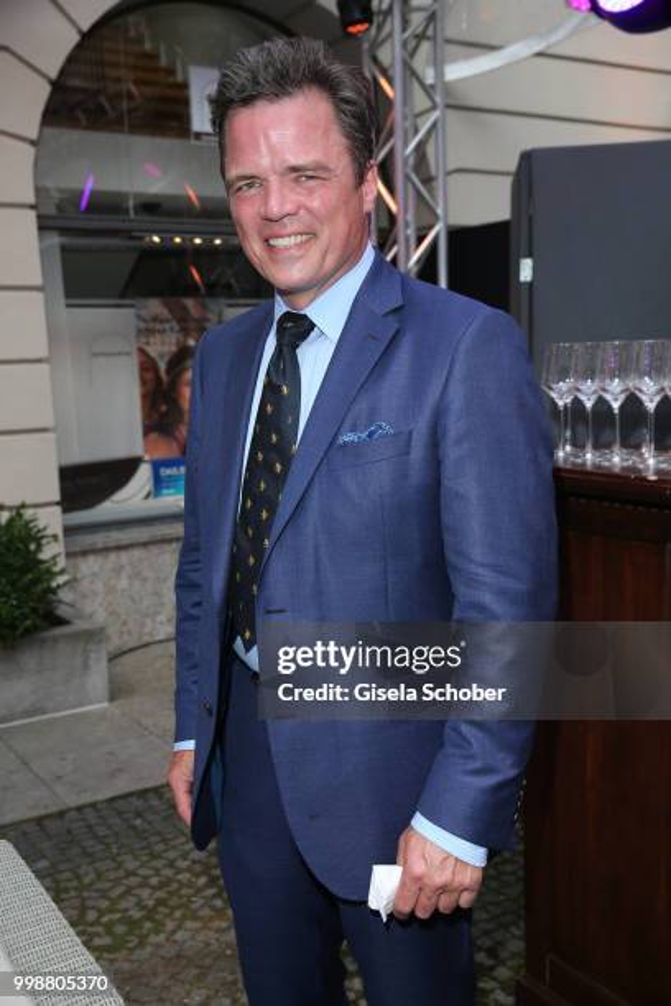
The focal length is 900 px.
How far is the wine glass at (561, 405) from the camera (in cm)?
238.7
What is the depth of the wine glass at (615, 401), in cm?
224.4
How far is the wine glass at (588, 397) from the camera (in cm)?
230.7
